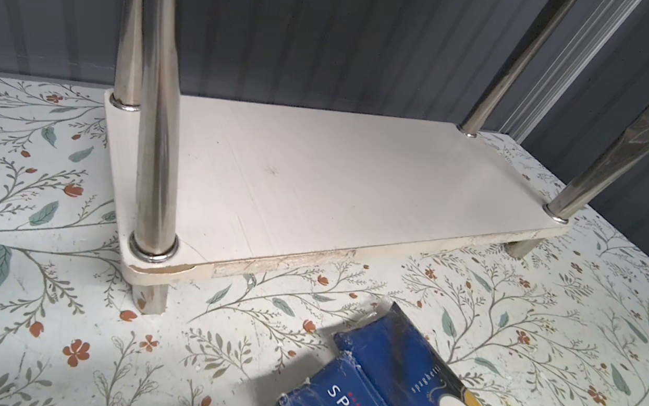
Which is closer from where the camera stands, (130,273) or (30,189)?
(130,273)

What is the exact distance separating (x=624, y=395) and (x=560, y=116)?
0.59 metres

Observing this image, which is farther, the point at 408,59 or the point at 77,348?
the point at 408,59

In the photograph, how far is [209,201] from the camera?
0.25 meters

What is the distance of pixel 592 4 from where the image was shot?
0.77 metres

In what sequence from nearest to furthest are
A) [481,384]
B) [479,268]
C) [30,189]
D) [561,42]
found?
[30,189] < [481,384] < [479,268] < [561,42]

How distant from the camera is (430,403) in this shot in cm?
25.6

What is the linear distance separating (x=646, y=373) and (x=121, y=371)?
0.53 meters

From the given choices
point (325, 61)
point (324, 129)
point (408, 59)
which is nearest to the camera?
point (324, 129)

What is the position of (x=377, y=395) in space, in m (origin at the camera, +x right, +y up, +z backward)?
(0.035, -0.122, -0.235)

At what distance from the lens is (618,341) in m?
0.45

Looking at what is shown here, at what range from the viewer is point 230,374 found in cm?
23.1

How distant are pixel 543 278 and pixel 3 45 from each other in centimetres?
70.9

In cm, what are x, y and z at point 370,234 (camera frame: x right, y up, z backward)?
(3.6, -2.6, -30.3)

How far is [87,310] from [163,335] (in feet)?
0.19

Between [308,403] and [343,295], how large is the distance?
13.4 centimetres

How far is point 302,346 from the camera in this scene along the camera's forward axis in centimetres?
27.3

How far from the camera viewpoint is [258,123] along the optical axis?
14.16 inches

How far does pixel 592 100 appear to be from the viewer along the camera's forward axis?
800 mm

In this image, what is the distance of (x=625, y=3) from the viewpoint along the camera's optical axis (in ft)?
2.50

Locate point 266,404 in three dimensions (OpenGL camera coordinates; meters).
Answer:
(-0.040, -0.131, -0.228)

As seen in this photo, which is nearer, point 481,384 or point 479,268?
point 481,384

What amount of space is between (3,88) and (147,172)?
331 millimetres
